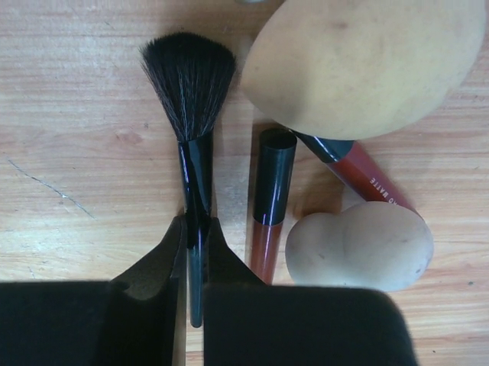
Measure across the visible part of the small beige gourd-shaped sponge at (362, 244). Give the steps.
Actual size ≈ 5.1 cm
Edges: (287, 239), (432, 250)
Size in the image = √((432 - 287)² + (250 - 239)²) = 145 px
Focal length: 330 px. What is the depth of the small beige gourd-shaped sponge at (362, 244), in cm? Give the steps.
Depth = focal length × actual size / size in the image = 330 × 5.1 / 145 = 11.6 cm
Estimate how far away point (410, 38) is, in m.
0.06
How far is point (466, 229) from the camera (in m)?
0.16
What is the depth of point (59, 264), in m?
0.17
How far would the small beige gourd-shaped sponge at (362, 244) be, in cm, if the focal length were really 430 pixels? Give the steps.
Depth = focal length × actual size / size in the image = 430 × 5.1 / 145 = 15.1 cm
